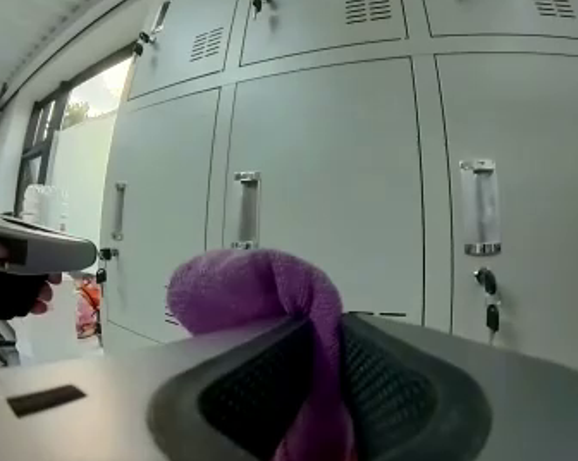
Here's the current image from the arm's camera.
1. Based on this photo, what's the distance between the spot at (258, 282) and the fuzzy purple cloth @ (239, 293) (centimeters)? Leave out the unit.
1.0
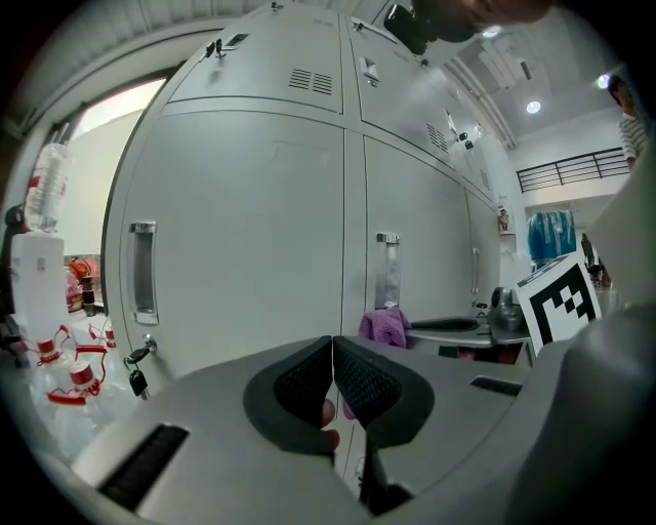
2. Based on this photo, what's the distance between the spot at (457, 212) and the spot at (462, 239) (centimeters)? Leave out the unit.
5.5
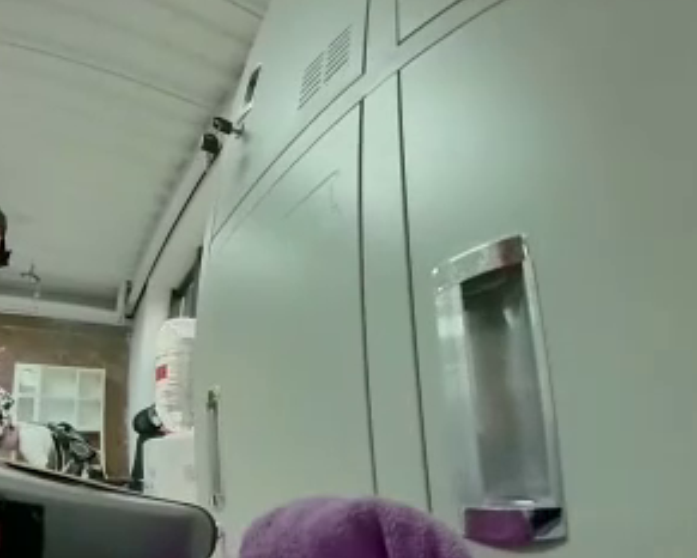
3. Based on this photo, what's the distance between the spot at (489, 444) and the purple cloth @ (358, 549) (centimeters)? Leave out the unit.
5.5
